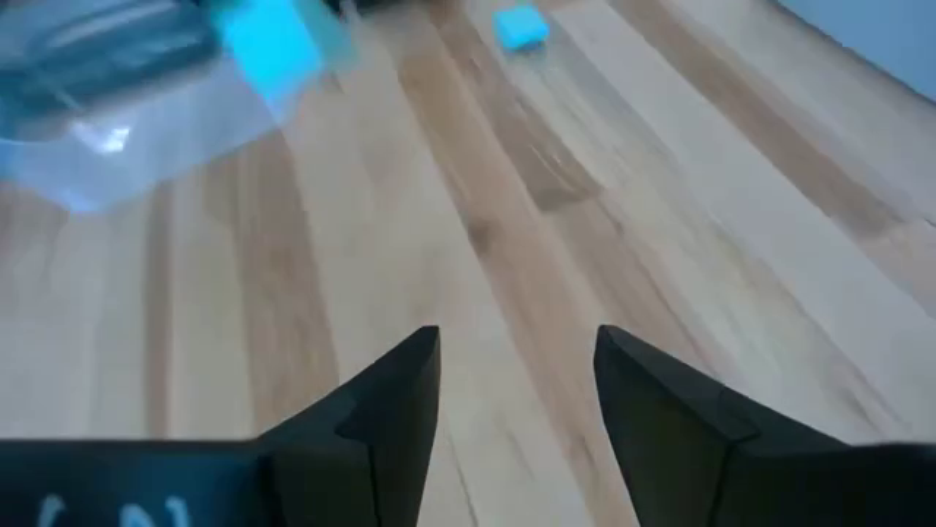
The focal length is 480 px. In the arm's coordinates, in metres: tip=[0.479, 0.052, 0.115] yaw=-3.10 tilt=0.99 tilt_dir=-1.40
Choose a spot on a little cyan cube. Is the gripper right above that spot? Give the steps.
Little cyan cube: pixel (521, 28)
Going straight down, the gripper lands at: (552, 461)
Error right in the picture ~ 0.006 m (as if seen from straight overhead; perspective puts the point's pixel left of the landing spot)
Error up in the picture ~ 0.276 m
Picture right, in the arm's axes = (cos(yaw), sin(yaw)) = (cos(-3.10), sin(-3.10)) = (-0.999, -0.042)
Picture up, in the arm's axes = (-sin(yaw), cos(yaw)) = (0.042, -0.999)
Move = error right * picture right + error up * picture up = 0.006 * (-0.999, -0.042) + 0.276 * (0.042, -0.999) = (0.006, -0.276) m
Goal = tip + move = (0.479, 0.052) + (0.006, -0.276) = (0.485, -0.224) m
Distance to move = sqrt(0.006**2 + (-0.276)**2) = 0.276 m
Lined up (within 0.02 m)? 0.276 >= 0.02, so no
